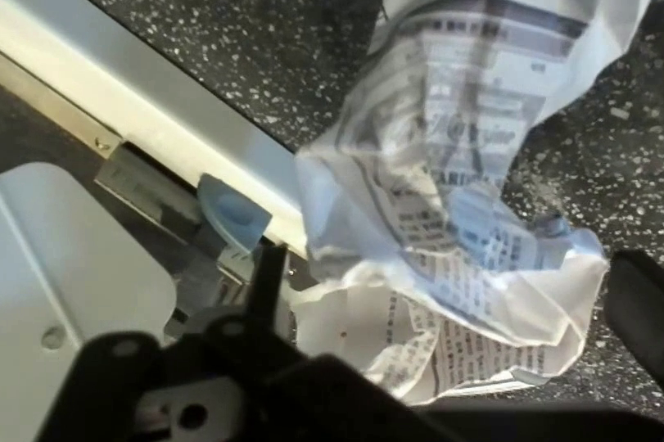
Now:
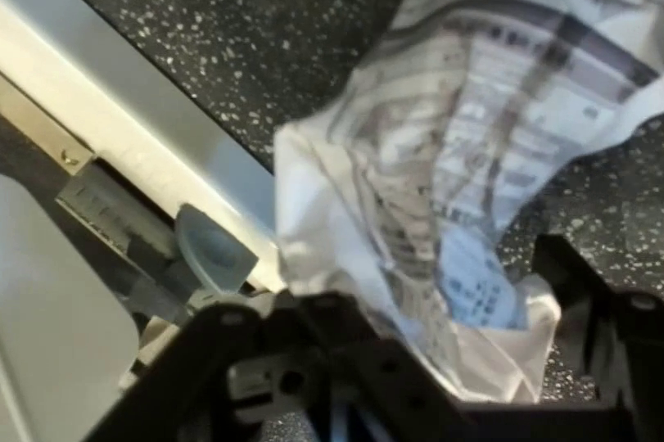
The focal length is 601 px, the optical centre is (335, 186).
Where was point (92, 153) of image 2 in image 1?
[120, 138]
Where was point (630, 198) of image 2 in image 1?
[580, 130]
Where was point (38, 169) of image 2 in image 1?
[77, 156]
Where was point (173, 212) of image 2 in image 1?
[195, 182]
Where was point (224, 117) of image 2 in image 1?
[229, 95]
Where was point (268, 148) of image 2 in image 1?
[270, 120]
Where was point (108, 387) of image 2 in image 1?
[156, 332]
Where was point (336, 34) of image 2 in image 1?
[311, 15]
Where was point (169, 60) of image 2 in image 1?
[175, 51]
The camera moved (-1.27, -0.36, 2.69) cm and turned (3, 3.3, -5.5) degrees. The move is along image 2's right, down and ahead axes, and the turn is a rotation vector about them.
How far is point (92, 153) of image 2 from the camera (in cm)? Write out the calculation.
Same point in image 1: (120, 138)
Lens distortion: small
With the camera's turn undone = (120, 138) rotated by (-3, -3.3, 5.5) degrees = (85, 146)
Disparity in x = 85 - 92 = -7 px, too small to triangulate
Depth by eye ≈ 18.9 cm
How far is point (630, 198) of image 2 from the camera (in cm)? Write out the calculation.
Same point in image 1: (580, 130)
Lens distortion: small
With the camera's turn undone = (580, 130) rotated by (-3, -3.3, 5.5) degrees = (543, 184)
Disparity in x = 543 - 630 = -87 px
Pixels from centre = 543 - 335 = 208 px
Depth = (focal length · move right - pixels from centre · move ahead) / disparity = (601 · (-1.27) - 208 · 2.69) / (-87) = (-763.27 - 559.52) / (-87) = -1322.79 / (-87) = 15.2 cm
